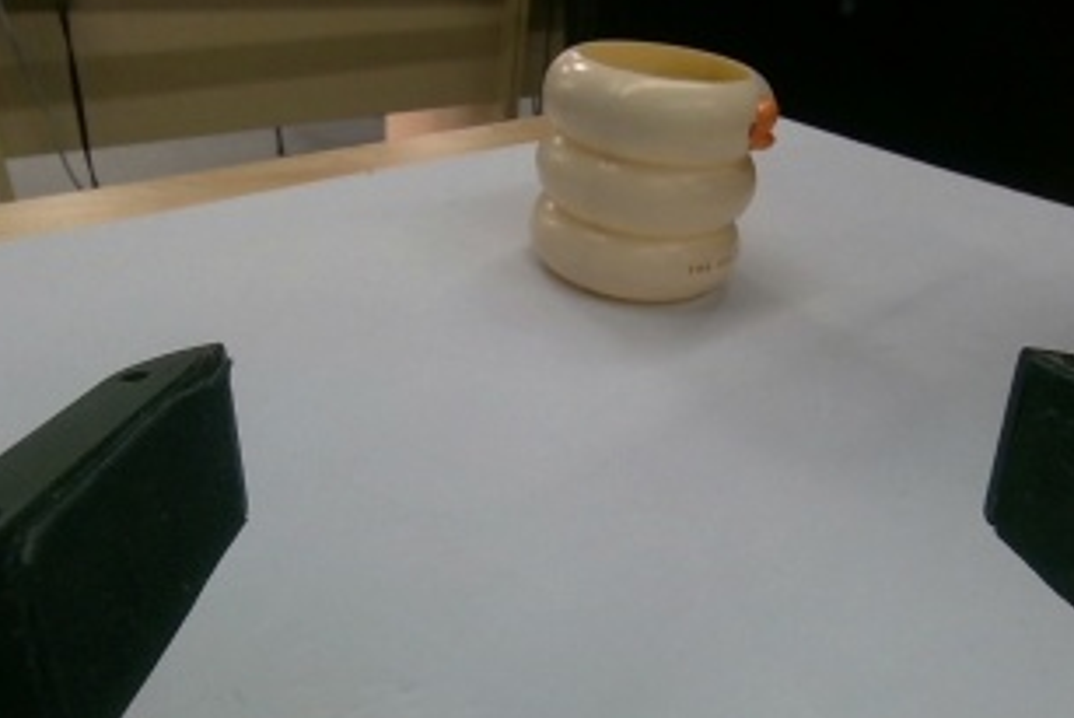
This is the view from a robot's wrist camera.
Quick one: depth of the cream ribbed holder? Answer in cm. Leave out the unit.

31.7

I'm about to grab the cream ribbed holder. How wide is it? Answer in cm. Leave out the unit.

9.8

